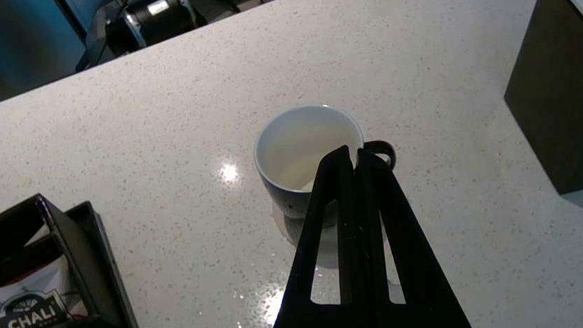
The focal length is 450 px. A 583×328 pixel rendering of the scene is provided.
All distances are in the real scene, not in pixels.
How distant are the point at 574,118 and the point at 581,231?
10.5 centimetres

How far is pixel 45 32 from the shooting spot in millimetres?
1729

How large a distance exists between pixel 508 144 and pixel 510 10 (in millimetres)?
208

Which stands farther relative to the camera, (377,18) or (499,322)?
(377,18)

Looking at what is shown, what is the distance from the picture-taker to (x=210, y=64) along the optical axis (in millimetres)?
589

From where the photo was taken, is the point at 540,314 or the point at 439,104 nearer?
the point at 540,314

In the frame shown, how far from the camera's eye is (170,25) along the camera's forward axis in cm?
132.1

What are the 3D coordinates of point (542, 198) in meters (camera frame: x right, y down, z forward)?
(0.241, 0.033, 0.419)

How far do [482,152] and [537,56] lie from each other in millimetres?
103

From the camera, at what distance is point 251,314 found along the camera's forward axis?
40.2cm

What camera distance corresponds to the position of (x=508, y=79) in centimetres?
50.5

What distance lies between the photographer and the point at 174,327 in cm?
40.5

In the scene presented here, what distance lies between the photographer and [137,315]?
41.6 cm

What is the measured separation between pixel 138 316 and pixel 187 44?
36.0 centimetres

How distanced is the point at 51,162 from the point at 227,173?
212mm

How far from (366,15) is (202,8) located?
3.721 ft

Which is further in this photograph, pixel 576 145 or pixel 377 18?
pixel 377 18

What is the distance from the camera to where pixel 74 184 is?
51.1 cm

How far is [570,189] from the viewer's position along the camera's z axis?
41.1cm

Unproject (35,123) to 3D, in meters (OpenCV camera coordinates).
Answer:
(-0.314, -0.049, 0.573)

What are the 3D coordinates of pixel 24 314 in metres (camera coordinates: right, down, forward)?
(-0.209, 0.118, 0.356)
